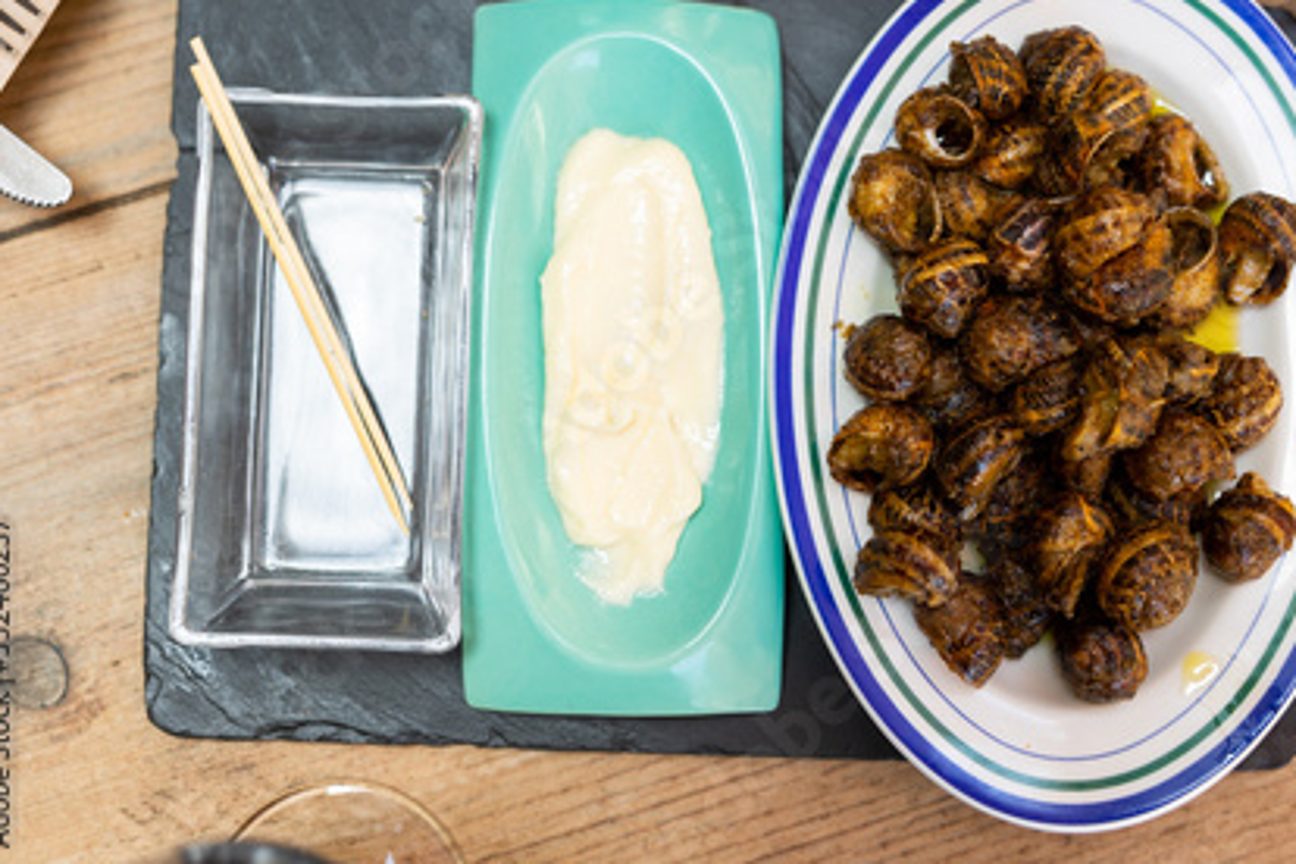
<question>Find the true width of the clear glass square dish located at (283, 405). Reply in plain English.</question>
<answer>Approximately 8 centimeters.</answer>
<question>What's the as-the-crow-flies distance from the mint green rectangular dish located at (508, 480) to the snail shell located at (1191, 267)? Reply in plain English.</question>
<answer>Somewhere around 20 centimeters.</answer>
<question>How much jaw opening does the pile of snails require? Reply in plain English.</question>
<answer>Best guess: 11 centimeters.</answer>
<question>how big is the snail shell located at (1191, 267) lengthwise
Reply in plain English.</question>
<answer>3 centimeters, roughly.</answer>
